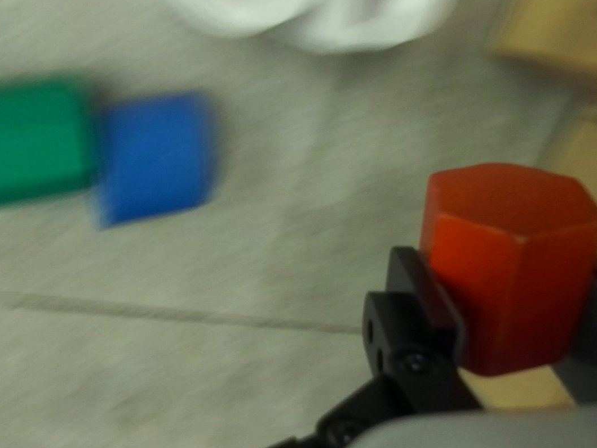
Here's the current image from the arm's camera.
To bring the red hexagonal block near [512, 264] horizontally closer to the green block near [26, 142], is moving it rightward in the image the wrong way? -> yes
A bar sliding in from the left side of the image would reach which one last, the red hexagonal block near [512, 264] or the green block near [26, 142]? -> the red hexagonal block
